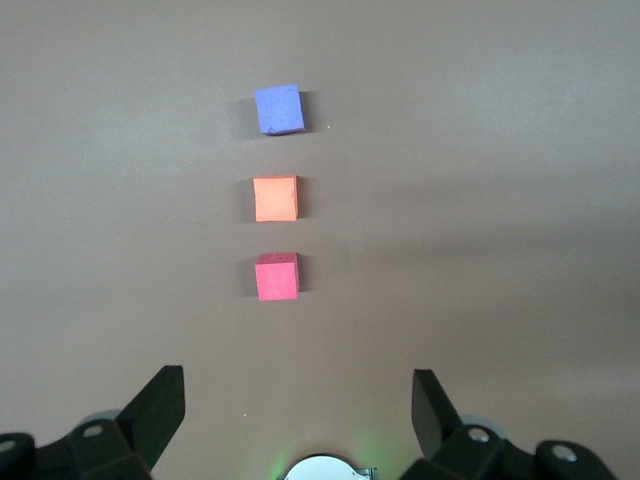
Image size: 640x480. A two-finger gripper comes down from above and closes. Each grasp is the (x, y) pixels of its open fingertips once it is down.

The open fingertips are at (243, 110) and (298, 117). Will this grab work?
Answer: No

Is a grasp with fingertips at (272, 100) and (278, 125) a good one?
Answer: No

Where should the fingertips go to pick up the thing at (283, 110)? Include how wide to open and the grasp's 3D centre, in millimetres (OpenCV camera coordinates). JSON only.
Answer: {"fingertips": [[254, 115], [309, 108]], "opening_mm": 81, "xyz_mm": [-61, -193, 566]}

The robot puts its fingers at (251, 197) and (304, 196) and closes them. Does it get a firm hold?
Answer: Yes

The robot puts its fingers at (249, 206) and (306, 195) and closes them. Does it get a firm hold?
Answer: Yes

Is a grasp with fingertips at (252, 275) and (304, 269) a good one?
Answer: Yes

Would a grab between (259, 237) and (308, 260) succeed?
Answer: No

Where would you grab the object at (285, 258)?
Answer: [[253, 276], [303, 273]]

